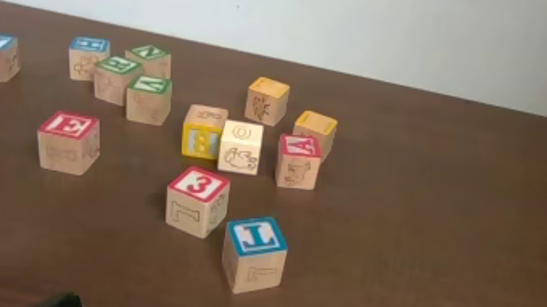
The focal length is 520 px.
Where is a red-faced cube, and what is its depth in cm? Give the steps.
Position in the image: (68, 134)
Opposite edges: (68, 113), (68, 172)
Size in pixels = 172 − 113 = 59 px
Real size ≈ 4.2 cm
Depth = focal length × real size / size in pixels = 520 × 4.2 / 59 = 37.0 cm
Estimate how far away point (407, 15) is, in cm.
59.2
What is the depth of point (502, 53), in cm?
61.5
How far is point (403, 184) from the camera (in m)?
0.452
